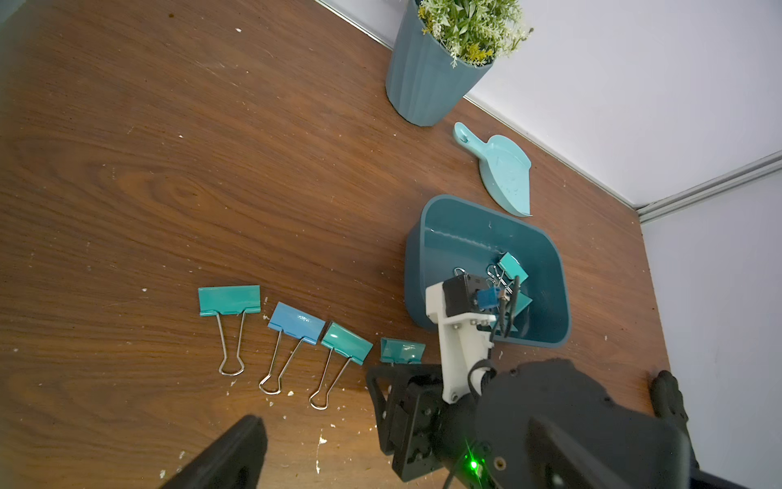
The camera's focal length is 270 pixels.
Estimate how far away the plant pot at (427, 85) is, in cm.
37.0
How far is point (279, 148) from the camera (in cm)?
34.3
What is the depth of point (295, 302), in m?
0.299
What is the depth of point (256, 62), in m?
0.364
